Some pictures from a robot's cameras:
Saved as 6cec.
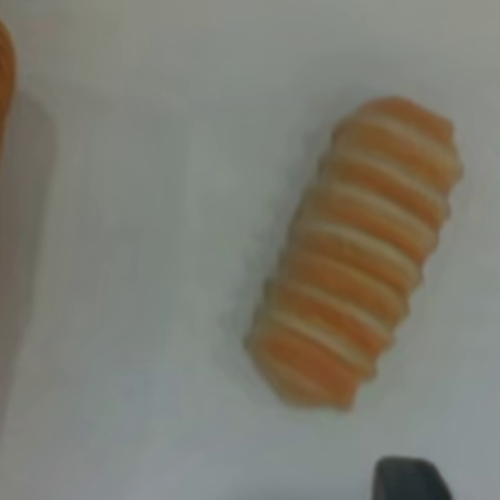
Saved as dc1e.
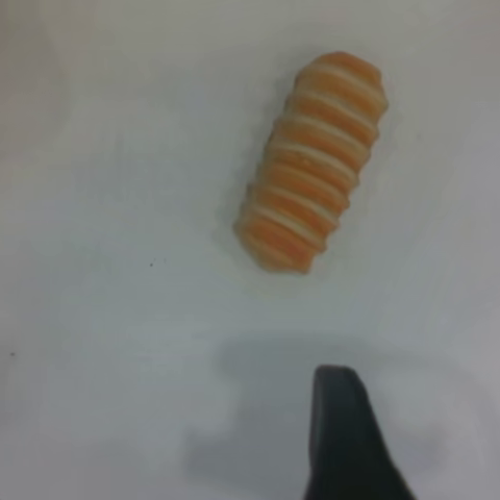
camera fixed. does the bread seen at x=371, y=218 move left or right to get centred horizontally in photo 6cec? left
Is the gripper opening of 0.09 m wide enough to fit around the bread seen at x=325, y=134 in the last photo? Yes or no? yes
